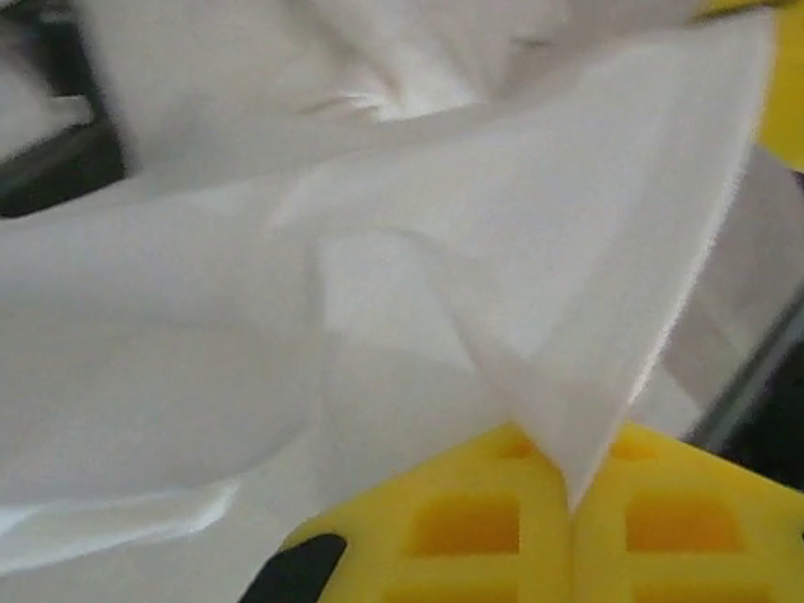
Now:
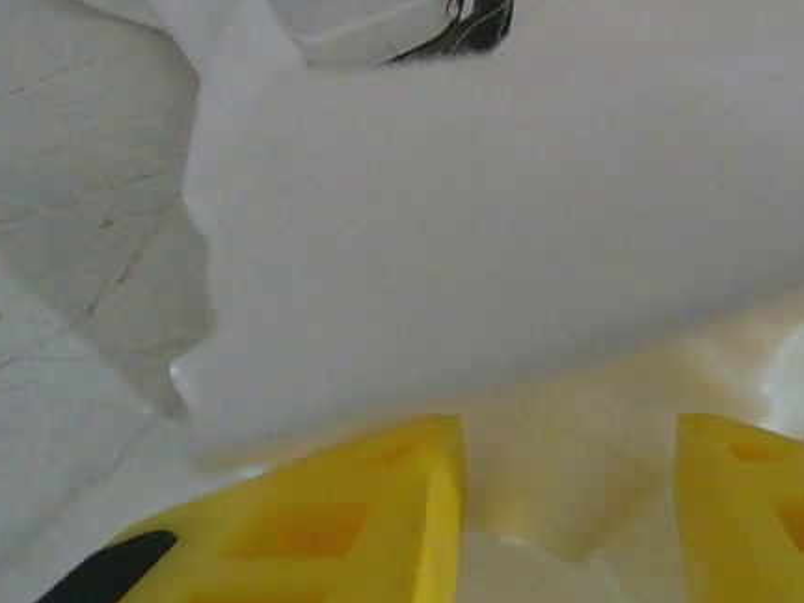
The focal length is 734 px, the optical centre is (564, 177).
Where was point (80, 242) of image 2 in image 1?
out of view
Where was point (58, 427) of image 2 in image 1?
out of view
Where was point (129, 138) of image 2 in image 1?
out of view
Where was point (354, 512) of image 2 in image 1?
on the gripper
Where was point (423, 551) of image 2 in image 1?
on the gripper
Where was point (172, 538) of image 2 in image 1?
on the gripper
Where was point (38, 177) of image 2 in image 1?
out of view
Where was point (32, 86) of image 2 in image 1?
out of view
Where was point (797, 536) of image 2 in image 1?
on the gripper
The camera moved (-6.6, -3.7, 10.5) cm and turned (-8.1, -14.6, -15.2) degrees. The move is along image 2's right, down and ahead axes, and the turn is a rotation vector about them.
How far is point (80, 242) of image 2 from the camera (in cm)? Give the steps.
In image 1: out of view, so can't triangulate
Estimated depth ≈ 15.0 cm
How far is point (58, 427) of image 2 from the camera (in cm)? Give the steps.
In image 1: out of view, so can't triangulate
Estimated depth ≈ 14.6 cm
